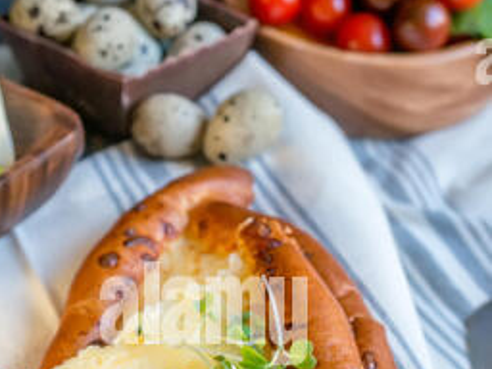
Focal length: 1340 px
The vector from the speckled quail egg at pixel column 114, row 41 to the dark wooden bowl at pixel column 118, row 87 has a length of 0.9 inches.
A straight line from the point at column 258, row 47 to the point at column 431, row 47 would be 3.6 inches long.
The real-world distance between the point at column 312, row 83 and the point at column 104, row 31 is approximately 4.6 inches.
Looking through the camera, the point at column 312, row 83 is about 27.0 inches away.
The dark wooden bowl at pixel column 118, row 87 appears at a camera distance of 24.8 inches.
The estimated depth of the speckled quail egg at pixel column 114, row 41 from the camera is 24.9 inches.
